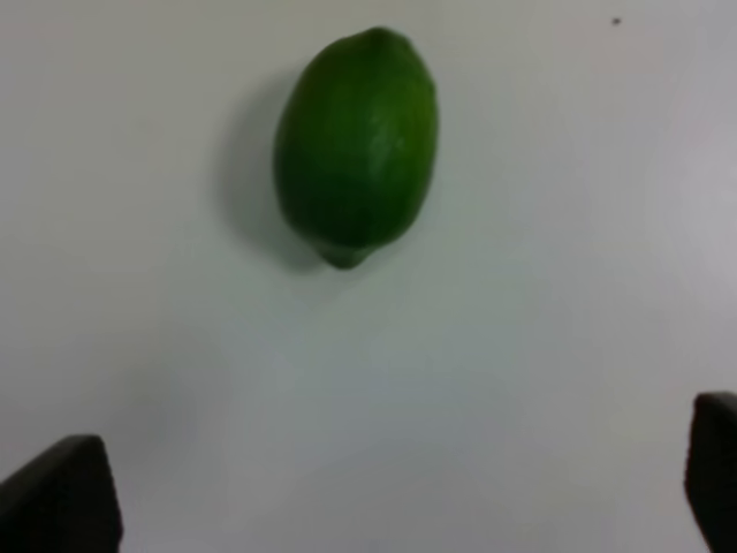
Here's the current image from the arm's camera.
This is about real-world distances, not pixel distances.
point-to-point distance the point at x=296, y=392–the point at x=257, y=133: 12.1 cm.
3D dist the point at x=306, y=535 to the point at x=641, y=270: 19.5 cm.
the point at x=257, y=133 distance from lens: 32.2 cm.
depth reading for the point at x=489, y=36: 32.0 cm.
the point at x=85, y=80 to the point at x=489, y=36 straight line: 18.6 cm.
